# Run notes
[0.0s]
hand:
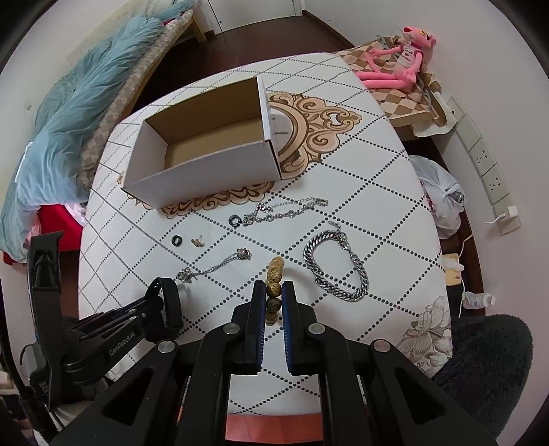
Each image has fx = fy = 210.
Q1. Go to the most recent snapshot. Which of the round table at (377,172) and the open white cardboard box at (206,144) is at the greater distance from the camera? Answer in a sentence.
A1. The open white cardboard box, it's more distant.

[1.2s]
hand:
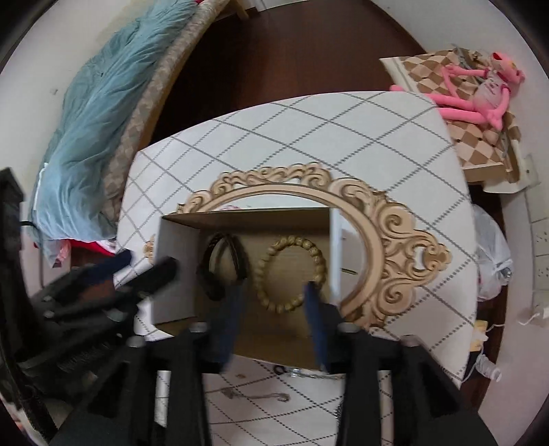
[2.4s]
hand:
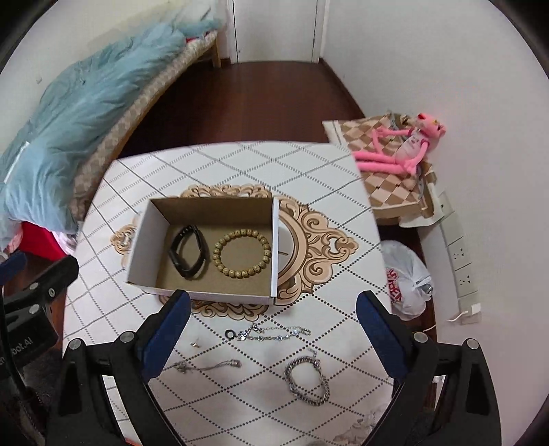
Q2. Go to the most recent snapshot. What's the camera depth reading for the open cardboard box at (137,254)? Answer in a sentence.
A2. The camera is 9.0 in from the open cardboard box at (137,254).

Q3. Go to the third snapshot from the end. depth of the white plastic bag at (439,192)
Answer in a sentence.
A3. Its depth is about 17.3 in.

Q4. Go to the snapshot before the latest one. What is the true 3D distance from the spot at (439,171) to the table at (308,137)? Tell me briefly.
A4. 6.5 in

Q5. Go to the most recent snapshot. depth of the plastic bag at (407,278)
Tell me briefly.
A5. Depth: 21.5 in.

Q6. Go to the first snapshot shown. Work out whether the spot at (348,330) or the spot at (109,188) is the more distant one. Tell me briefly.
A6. The spot at (109,188), by depth.

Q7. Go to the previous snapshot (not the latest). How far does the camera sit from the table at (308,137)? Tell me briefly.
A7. Somewhere near 9.4 in.

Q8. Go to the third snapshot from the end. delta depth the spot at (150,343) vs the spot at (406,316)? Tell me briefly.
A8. Around 1.7 in deeper.

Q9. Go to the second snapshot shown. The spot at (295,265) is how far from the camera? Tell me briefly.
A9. Somewhere near 8.5 in.

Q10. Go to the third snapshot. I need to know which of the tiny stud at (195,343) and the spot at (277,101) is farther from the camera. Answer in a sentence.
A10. The spot at (277,101) is further away.

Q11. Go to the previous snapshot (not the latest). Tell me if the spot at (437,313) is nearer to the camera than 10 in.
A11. yes

